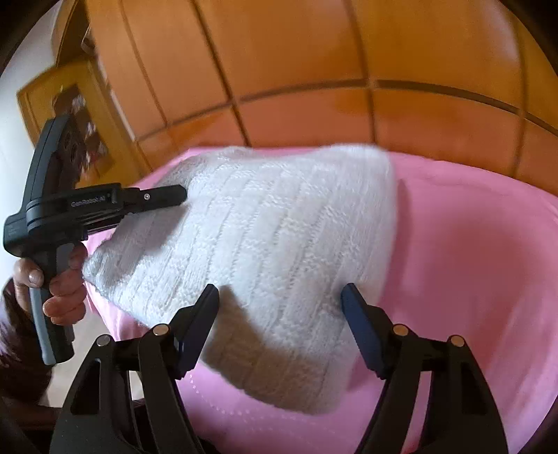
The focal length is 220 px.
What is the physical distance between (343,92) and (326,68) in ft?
0.206

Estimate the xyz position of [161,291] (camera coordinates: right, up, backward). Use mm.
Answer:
(-82, -39, -132)

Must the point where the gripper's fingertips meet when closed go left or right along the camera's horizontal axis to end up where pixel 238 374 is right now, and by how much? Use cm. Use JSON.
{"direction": "left", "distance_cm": 2.3}

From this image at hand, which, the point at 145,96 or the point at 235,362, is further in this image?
the point at 145,96

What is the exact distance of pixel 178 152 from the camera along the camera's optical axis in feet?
2.609

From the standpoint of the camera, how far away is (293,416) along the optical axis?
0.386 ft

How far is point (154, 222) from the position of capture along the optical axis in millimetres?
171

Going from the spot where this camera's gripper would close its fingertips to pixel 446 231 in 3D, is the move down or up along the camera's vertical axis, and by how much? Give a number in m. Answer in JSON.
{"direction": "up", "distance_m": 0.041}

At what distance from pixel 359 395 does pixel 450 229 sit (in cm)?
20.9

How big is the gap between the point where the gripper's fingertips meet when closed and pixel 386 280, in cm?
11.5

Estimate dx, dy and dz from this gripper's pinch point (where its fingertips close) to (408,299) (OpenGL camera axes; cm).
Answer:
(11.5, -2.1, -3.1)

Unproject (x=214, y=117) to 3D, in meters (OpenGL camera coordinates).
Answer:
(-0.194, 0.362, -0.571)

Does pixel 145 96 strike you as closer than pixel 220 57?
No

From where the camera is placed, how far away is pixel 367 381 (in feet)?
0.405

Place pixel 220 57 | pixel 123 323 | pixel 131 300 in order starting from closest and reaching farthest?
1. pixel 131 300
2. pixel 123 323
3. pixel 220 57

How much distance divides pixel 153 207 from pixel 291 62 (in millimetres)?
423

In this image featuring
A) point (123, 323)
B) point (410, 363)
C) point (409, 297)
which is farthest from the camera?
point (123, 323)

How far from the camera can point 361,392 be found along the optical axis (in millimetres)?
119

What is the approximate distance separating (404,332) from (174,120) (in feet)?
2.850

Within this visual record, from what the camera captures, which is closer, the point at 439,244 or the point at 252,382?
the point at 252,382

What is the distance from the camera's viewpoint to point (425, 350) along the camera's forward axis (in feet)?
0.191

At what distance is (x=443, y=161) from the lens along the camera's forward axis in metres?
0.312

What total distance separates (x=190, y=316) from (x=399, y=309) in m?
0.163

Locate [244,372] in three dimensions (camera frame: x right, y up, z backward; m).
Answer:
(-0.018, -0.076, -0.101)

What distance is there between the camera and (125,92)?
2.140 ft

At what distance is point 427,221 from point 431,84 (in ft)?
0.919

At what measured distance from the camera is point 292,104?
0.437 m
